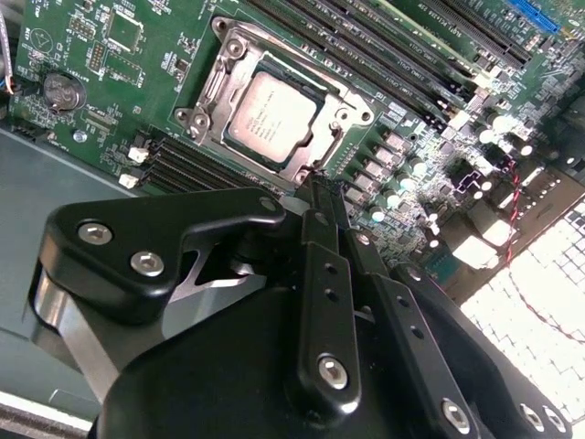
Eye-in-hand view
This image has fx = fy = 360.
> gripper aperture needed for the cpu located at <273, 115>? (Unit: cm) A rough figure will do.
Around 4 cm.
> What distance separates the cpu located at <273, 115> from the camera? (Unit: cm) A rough figure will do.
Around 21 cm.
